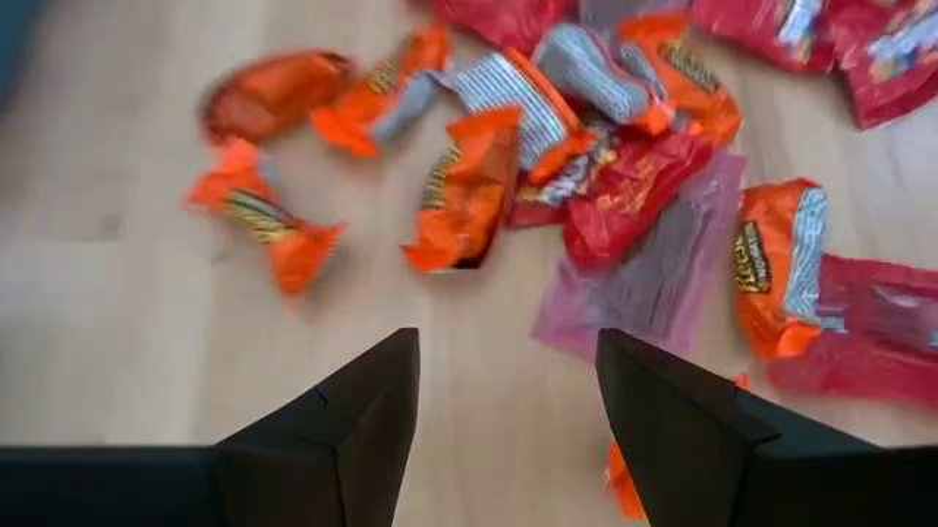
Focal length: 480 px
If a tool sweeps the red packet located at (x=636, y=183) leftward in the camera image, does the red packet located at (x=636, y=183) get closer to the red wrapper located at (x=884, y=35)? no
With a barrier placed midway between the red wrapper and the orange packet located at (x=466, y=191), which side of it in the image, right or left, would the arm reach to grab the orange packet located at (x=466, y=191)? left
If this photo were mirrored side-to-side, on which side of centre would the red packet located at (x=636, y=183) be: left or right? left
